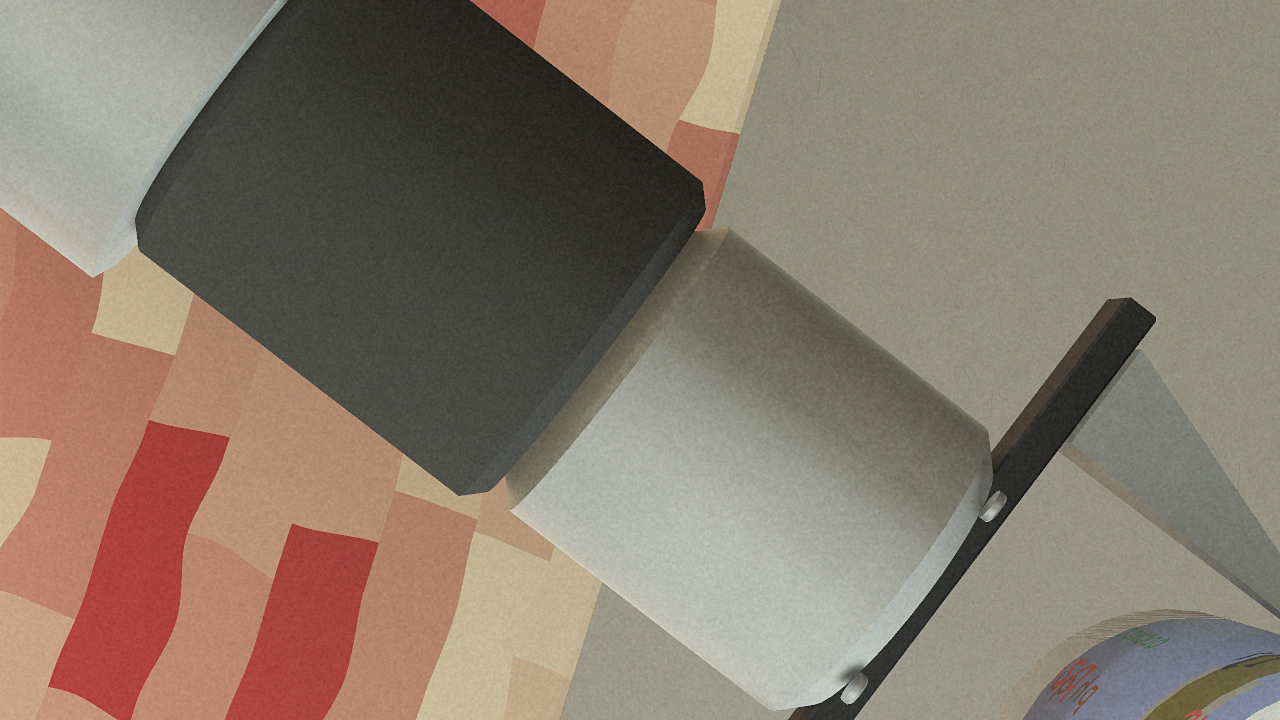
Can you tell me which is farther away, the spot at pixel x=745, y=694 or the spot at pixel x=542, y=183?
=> The spot at pixel x=745, y=694
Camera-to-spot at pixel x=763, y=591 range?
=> 424 mm
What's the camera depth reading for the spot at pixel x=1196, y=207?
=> 1731 mm
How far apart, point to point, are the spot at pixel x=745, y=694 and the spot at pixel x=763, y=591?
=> 1296 mm
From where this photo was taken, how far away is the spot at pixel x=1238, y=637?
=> 438 mm
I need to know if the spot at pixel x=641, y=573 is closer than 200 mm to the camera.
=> No
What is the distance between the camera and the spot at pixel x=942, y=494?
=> 426 mm
